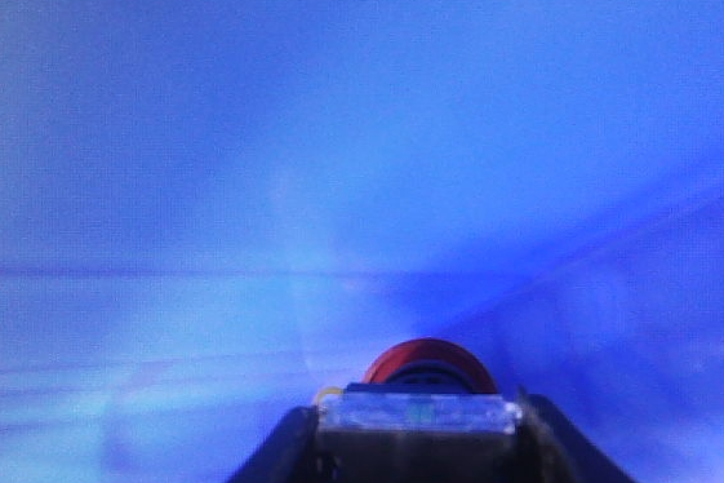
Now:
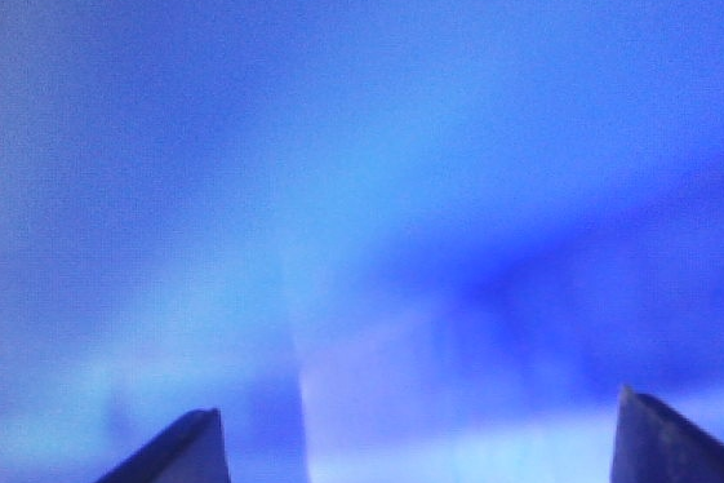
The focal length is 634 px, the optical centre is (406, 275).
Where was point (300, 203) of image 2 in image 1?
[336, 197]
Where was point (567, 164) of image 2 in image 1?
[649, 143]
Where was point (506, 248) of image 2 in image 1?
[556, 251]
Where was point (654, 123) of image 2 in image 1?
out of view
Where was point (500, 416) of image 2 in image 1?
hidden
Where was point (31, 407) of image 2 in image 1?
[21, 446]
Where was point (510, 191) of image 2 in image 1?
[576, 179]
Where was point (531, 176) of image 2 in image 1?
[604, 159]
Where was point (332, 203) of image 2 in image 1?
[373, 197]
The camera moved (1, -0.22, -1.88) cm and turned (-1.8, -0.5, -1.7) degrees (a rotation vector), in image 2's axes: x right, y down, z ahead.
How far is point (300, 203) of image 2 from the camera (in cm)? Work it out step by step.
Match in image 1: (336, 197)
Lens distortion: small
Corrected for the turn = (336, 197) rotated by (1.8, 0.5, 1.7) degrees = (344, 175)
Disparity in x = 344 - 300 = 44 px
Pixels from centre = 344 - 406 = -62 px
Depth = (focal length · move right - pixels from centre · move ahead) / disparity = (634 · 1 - (-62) · (-1.88)) / 44 = (634 - 116.56) / 44 = 517.44 / 44 = 11.8 cm
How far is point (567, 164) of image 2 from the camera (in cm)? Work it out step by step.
Match in image 1: (649, 143)
Lens distortion: small
Corrected for the turn = (649, 143) rotated by (1.8, 0.5, 1.7) degrees = (661, 129)
Disparity in x = 661 - 567 = 94 px
Pixels from centre = 661 - 406 = 255 px
Depth = (focal length · move right - pixels from centre · move ahead) / disparity = (634 · 1 - 255 · (-1.88)) / 94 = (634 - (-479.4)) / 94 = 1113.4 / 94 = 11.8 cm
